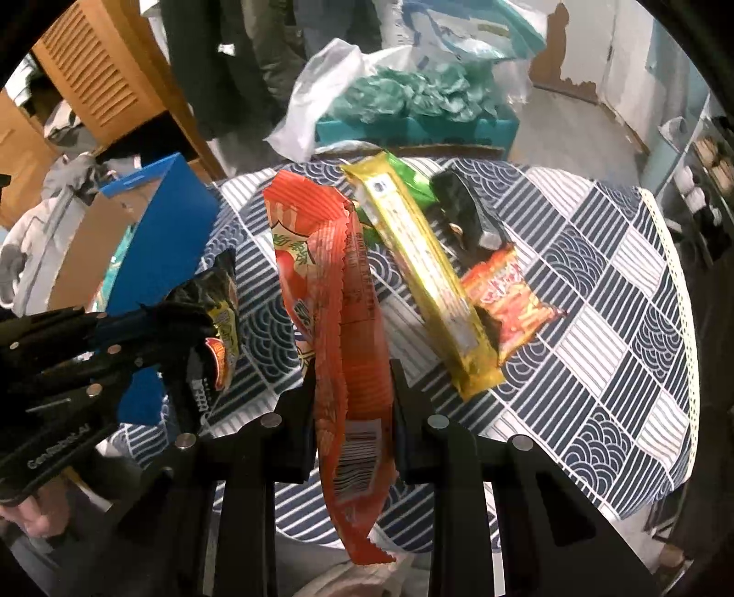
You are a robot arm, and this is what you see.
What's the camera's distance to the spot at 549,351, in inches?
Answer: I'd say 8.5 inches.
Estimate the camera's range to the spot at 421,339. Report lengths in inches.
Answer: That's 9.6 inches.
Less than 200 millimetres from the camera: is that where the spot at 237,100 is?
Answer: No
